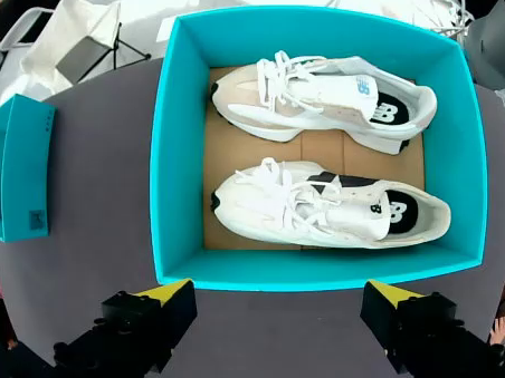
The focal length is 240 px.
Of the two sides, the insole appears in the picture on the right.
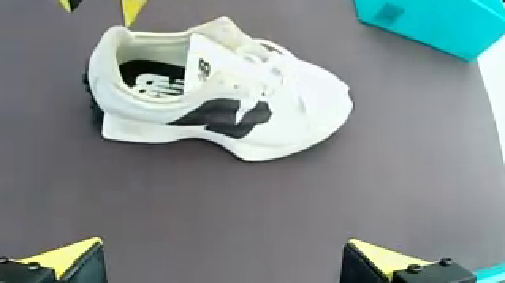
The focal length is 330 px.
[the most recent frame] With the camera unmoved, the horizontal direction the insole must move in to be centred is right.
